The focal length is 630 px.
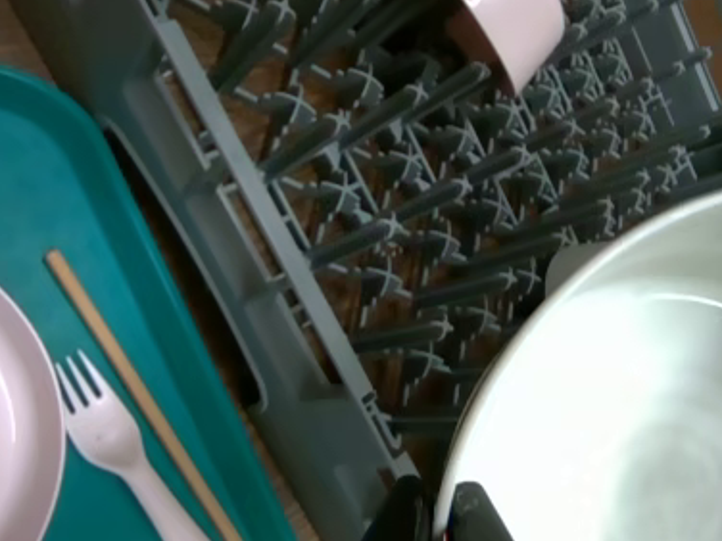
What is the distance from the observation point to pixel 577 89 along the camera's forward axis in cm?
48.5

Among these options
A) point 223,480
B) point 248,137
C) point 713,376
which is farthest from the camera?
point 248,137

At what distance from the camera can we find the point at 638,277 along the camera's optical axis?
0.119 metres

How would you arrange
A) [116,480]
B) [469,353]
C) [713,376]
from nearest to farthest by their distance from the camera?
1. [713,376]
2. [116,480]
3. [469,353]

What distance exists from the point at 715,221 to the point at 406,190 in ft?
0.960

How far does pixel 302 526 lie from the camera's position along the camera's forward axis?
0.333m

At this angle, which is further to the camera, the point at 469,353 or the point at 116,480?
the point at 469,353

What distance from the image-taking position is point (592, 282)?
0.360 feet

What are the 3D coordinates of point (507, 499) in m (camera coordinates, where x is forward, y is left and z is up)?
(0.123, -0.030, -0.047)

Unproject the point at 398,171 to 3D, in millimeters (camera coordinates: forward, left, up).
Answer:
(372, -23, 59)

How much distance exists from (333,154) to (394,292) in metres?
0.087

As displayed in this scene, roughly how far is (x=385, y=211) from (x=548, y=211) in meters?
0.147

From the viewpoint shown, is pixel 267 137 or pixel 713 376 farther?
pixel 267 137

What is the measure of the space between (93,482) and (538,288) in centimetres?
27.8

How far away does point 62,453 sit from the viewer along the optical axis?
0.265m

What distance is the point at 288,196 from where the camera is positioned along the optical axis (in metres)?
0.357

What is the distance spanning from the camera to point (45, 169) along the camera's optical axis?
0.302 meters

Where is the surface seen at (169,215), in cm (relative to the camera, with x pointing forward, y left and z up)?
(29.2, 8.4, 2.4)

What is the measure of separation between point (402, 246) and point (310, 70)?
0.116m

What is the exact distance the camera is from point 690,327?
0.126 metres

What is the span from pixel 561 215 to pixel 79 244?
294 mm

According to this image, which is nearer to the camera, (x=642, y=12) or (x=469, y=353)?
(x=469, y=353)

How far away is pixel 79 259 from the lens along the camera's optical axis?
11.87 inches
